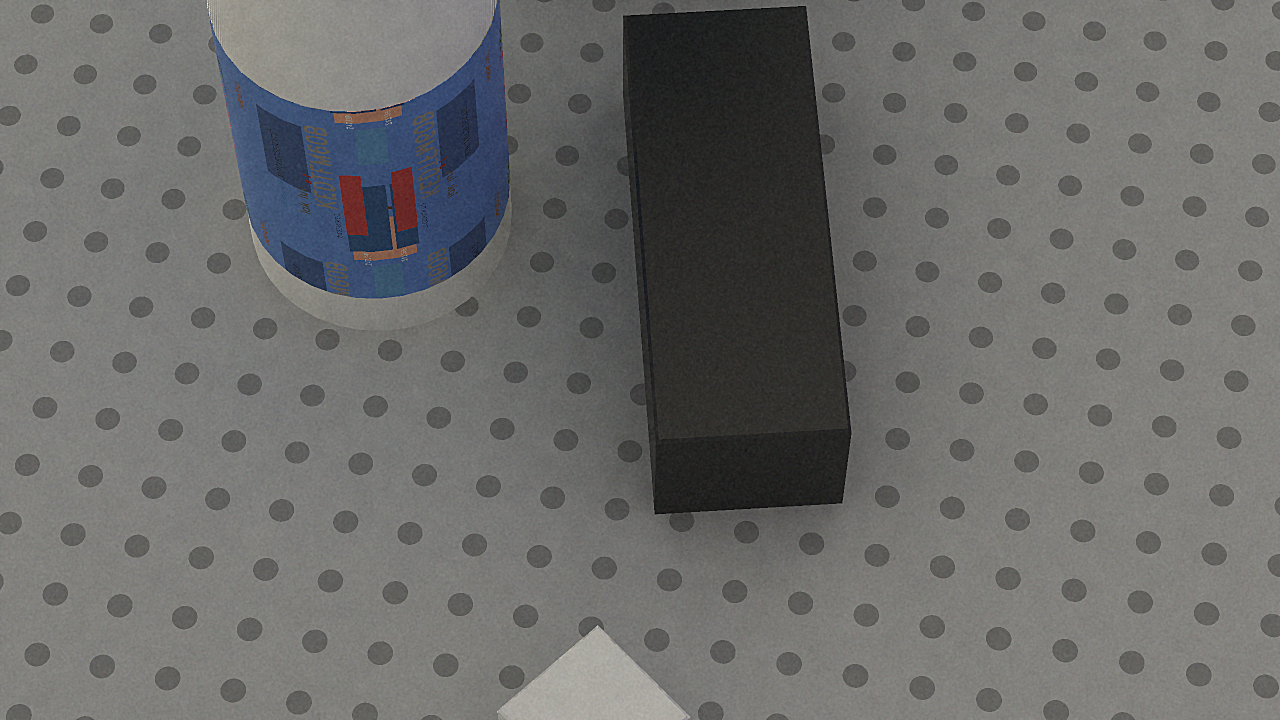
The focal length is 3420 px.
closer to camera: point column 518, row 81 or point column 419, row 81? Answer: Point column 419, row 81.
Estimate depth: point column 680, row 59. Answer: 753 millimetres.
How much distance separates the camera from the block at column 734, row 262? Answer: 729 millimetres.
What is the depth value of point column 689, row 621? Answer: 729 millimetres.
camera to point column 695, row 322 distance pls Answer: 723 millimetres.
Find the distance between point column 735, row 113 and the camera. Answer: 747 millimetres.
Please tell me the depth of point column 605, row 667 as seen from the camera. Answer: 695 millimetres.
